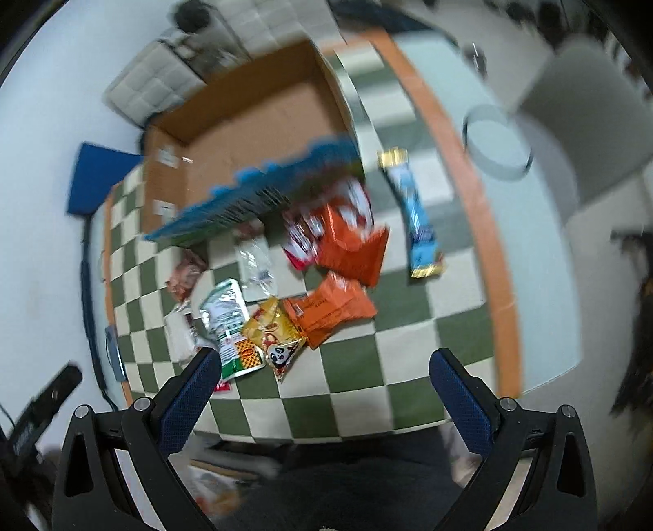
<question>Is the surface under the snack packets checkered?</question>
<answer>Yes, it is checkered</answer>
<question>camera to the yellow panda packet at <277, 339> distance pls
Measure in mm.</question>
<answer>321 millimeters</answer>
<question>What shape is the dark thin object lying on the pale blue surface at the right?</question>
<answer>It is shaped like a round ring.</answer>
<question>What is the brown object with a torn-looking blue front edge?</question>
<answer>An open cardboard box</answer>
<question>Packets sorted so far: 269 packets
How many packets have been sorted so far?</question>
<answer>269 packets</answer>
